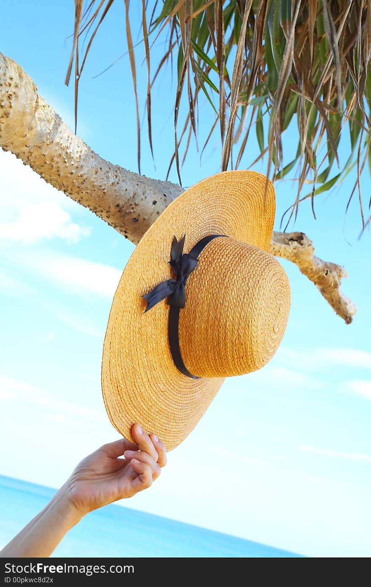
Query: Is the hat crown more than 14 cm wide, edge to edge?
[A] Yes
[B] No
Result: A
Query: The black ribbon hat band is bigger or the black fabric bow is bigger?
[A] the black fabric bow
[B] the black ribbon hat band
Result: B
